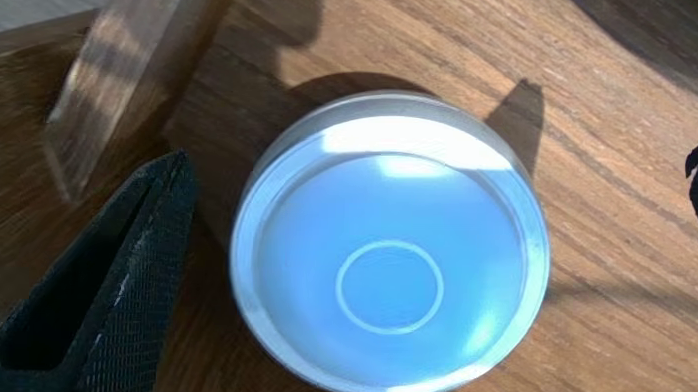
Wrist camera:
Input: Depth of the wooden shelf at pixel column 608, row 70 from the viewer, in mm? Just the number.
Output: 189
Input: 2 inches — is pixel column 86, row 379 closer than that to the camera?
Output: No
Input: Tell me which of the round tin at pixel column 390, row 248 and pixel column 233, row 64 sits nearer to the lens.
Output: round tin at pixel column 390, row 248
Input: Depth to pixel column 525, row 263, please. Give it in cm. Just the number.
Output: 15.3
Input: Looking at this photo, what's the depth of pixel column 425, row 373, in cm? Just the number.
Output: 16.0
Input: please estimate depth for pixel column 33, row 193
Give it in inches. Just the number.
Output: 5.2
